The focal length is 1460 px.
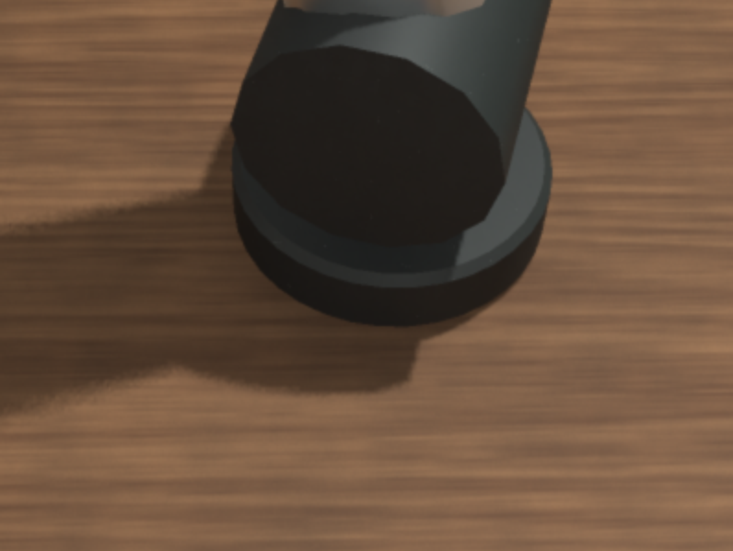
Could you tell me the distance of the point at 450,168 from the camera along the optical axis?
0.542 meters

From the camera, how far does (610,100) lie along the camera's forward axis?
704 mm

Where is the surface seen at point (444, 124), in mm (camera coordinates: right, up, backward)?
(28, 54, -525)

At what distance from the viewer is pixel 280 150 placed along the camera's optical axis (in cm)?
55.7

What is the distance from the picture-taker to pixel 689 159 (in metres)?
0.682

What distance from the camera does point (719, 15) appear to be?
2.440ft

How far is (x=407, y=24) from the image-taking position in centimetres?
51.5

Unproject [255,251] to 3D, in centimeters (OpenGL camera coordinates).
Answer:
(-4.7, 1.0, -62.2)

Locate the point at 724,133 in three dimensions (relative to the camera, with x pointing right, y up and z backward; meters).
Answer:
(0.170, 0.067, -0.693)

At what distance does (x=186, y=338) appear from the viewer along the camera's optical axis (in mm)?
608

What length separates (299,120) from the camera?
542mm

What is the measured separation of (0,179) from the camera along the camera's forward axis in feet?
2.159
